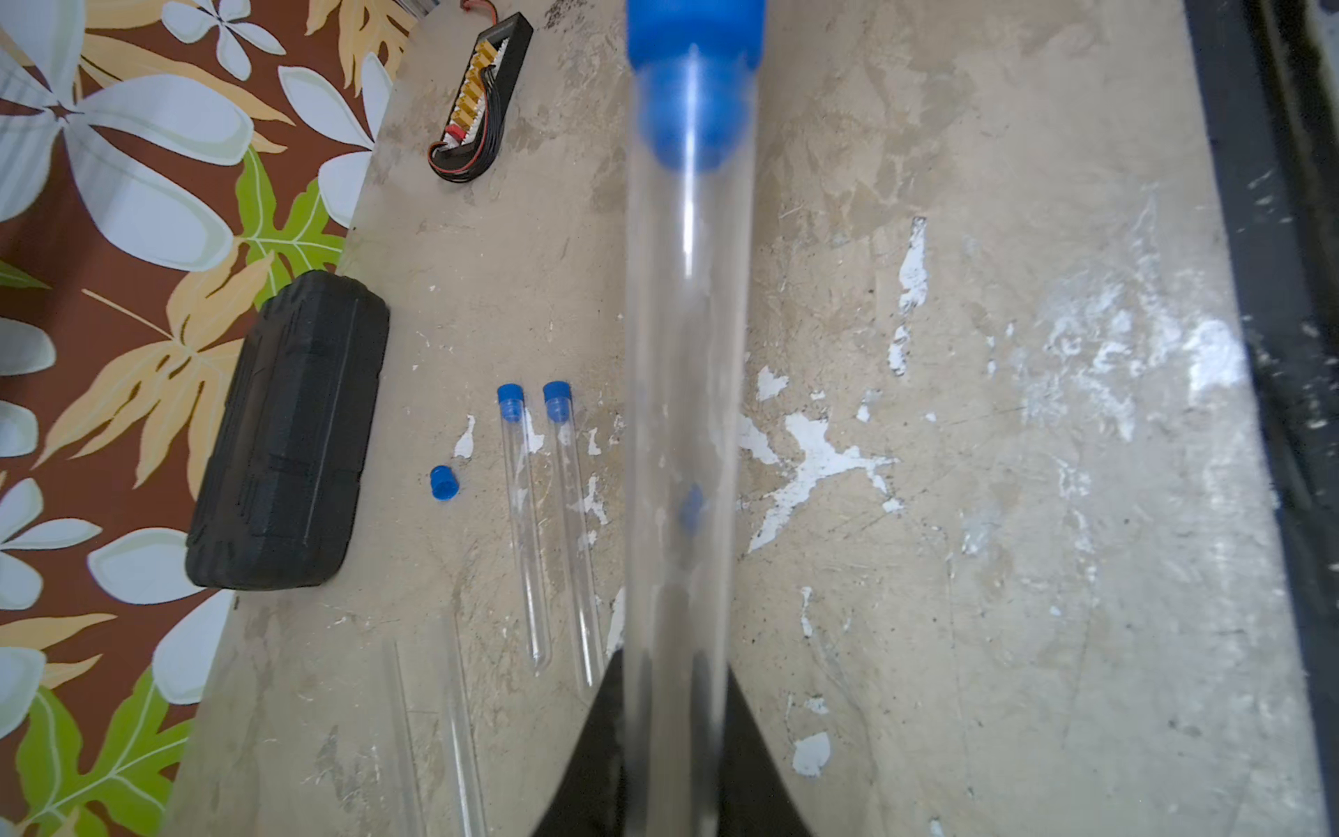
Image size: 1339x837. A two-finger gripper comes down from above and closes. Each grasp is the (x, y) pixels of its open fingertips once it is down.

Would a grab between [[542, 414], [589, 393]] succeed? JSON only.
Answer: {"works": true}

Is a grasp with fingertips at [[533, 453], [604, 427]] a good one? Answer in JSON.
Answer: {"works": false, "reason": "misses"}

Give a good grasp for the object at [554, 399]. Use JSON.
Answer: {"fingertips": [[544, 411], [585, 399]]}

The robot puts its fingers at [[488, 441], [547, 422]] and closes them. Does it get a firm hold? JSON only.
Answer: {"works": false, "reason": "slips"}

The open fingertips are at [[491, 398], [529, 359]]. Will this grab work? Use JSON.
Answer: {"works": false, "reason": "misses"}

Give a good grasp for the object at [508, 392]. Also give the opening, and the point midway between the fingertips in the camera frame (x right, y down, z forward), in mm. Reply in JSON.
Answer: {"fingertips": [[499, 448], [536, 364]], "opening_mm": 58, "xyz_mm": [-100, -4, 313]}

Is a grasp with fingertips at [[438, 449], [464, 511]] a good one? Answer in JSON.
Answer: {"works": true}

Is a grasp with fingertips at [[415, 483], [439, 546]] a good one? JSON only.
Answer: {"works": false, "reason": "misses"}

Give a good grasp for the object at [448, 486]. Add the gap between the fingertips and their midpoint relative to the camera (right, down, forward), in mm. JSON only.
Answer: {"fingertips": [[441, 528], [458, 442]], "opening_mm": 57, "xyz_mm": [-152, 47, 329]}

